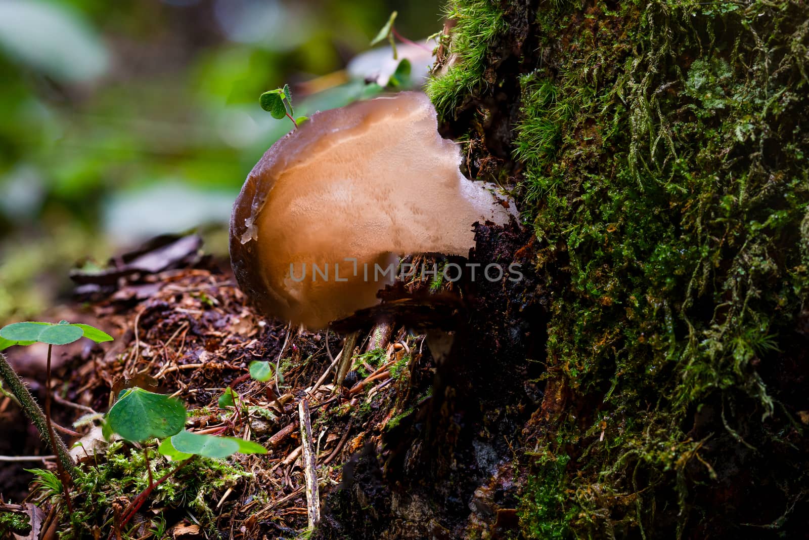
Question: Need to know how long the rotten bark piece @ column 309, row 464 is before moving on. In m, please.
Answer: About 0.027 meters.

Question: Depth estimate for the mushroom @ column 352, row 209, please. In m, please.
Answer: About 0.123 meters.

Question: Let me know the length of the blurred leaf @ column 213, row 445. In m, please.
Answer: About 0.019 meters.

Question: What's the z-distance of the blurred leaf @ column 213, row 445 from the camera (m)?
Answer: About 0.106 meters.

